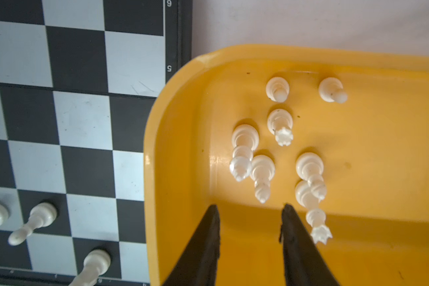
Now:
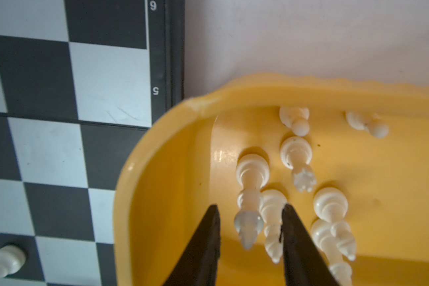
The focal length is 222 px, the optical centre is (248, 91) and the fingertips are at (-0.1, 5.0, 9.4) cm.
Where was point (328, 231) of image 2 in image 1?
[307, 188]
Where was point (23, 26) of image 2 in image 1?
[71, 19]
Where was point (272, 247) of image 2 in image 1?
[260, 191]
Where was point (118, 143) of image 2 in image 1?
[138, 111]
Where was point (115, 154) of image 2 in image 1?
[136, 121]
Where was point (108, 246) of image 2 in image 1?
[127, 202]
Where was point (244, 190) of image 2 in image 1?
[238, 154]
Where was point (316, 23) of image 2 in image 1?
[293, 17]
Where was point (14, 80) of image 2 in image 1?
[60, 61]
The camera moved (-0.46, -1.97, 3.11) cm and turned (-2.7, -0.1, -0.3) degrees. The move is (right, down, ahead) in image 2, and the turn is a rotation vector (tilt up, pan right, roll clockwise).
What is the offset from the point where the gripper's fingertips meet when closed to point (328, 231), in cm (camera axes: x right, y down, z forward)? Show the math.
Match in image 1: (307, 188)
Lens distortion: small
With the camera's turn undone = (307, 188) rotated by (2.7, 0.1, 0.3) degrees = (306, 176)
Parallax in y = 176 - 231 = -55 px
Pixels from centre = 176 - 91 = 85 px
Depth = (focal length * move down - pixels from centre * move ahead) / parallax = (222 * (-1.97) - 85 * 3.11) / (-55) = (-437.34 - 264.35) / (-55) = -701.69 / (-55) = 12.8 cm
Right of the camera ~ 4.6 cm
Down from the camera ~ 7.6 cm
From the fingertips = (right, down, depth) - fingertips = (4.6, 7.6, 12.8) - (-0.1, 5.0, 9.4) = (4.7, 2.6, 3.4) cm
Between the fingers? no
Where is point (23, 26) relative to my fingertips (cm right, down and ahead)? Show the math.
Match in image 1: (71, 19)
Lens distortion: small
With the camera's turn undone = (71, 19) rotated by (2.7, 0.1, 0.3) degrees = (69, 6)
Parallax in x = 69 - 23 = 46 px
Pixels from centre = 69 - 248 = -179 px
Depth = (focal length * move right - pixels from centre * move ahead) / parallax = (222 * (-0.46) - (-179) * 3.11) / 46 = (-102.12 - (-556.69)) / 46 = 454.57 / 46 = 9.9 cm
Right of the camera ~ -10.0 cm
Down from the camera ~ -2.7 cm
From the fingertips = (right, down, depth) - fingertips = (-10.0, -2.7, 9.9) - (-0.1, 5.0, 9.4) = (-9.9, -7.7, 0.5) cm
Between the fingers? no
